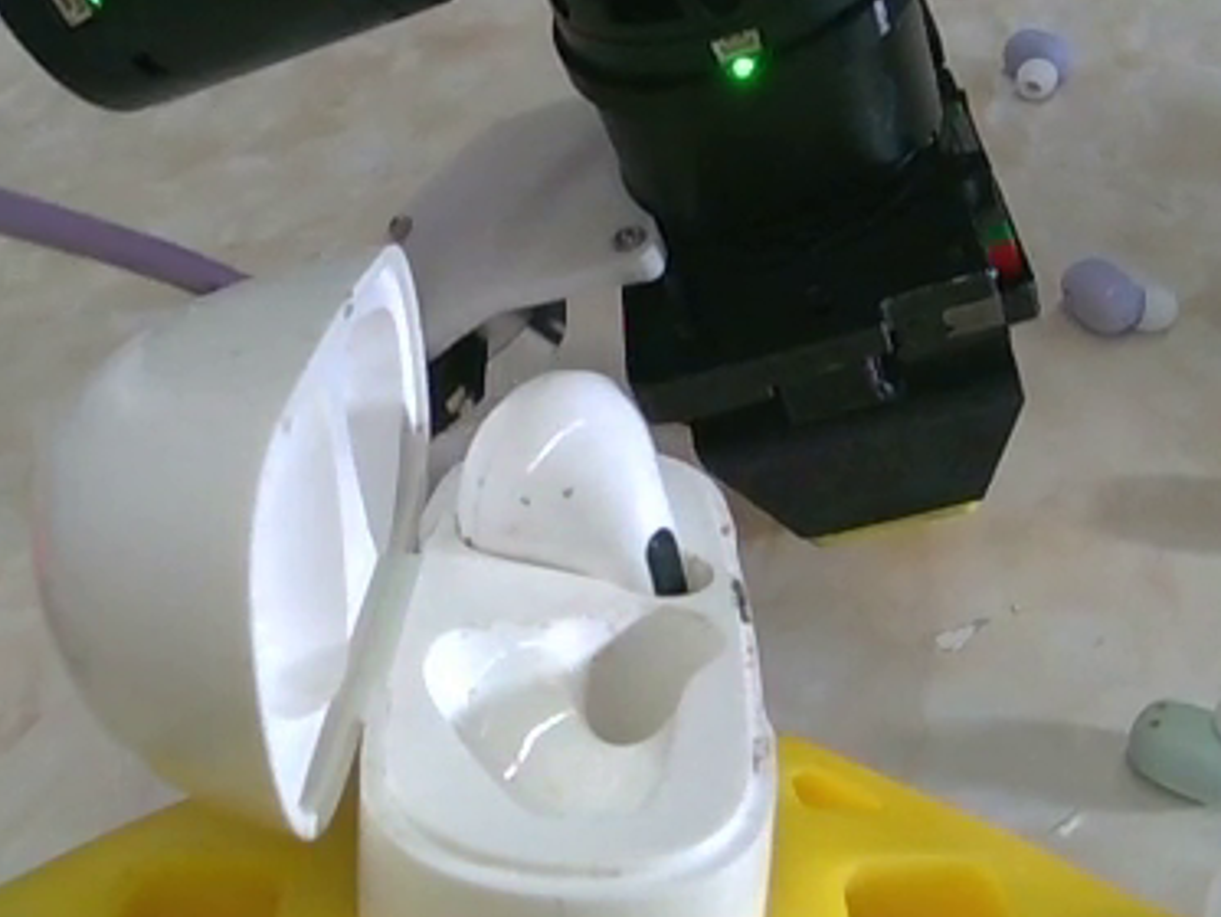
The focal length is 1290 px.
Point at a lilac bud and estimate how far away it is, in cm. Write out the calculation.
Pixel: (1117, 296)
Endpoints: (1062, 296), (1173, 296)
Size in the image = 1173 - 1062 = 111 px
True size ~ 2.6 cm
Distance from the camera = focal length * true size / size in the image = 1290 * 2.6 / 111 = 30.2 cm
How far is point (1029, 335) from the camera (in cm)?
32.7
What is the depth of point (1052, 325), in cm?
32.9
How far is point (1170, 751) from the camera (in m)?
0.227
